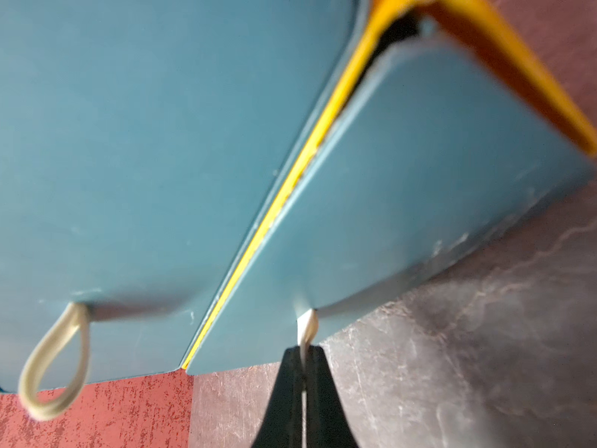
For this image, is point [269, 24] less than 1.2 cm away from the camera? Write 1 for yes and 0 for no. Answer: 0
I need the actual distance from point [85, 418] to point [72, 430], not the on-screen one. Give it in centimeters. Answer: It comes to 2.2 cm.
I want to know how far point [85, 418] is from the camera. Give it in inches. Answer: I'd estimate 20.1 in.
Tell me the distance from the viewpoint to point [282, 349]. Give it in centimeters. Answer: Maybe 13.8 cm.
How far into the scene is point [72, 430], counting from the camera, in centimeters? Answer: It's roughly 49.9 cm from the lens.
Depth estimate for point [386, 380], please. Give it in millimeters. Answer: I'd say 115 mm.
